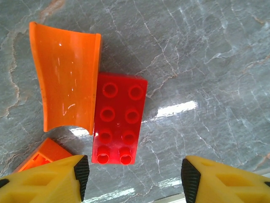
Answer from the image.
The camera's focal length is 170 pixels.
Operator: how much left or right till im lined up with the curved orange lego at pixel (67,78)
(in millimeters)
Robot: Left: 38 millimeters.
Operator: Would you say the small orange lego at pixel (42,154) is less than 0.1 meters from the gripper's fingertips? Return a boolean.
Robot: True
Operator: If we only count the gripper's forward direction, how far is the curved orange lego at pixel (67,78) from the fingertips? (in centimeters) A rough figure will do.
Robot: 2 centimeters.
